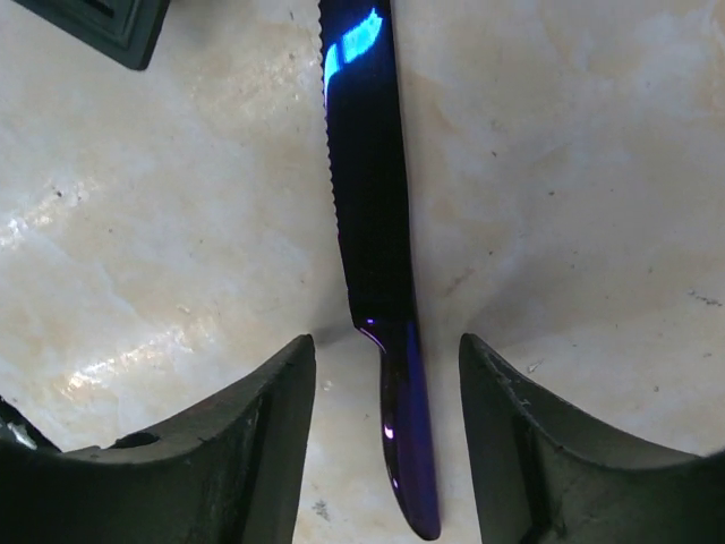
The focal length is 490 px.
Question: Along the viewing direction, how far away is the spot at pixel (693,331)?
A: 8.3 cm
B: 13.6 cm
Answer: B

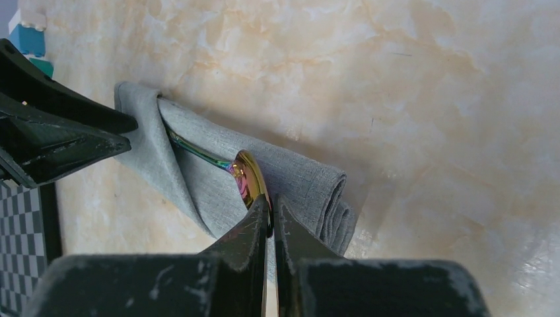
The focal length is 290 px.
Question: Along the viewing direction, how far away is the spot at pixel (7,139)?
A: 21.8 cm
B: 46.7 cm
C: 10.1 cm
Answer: A

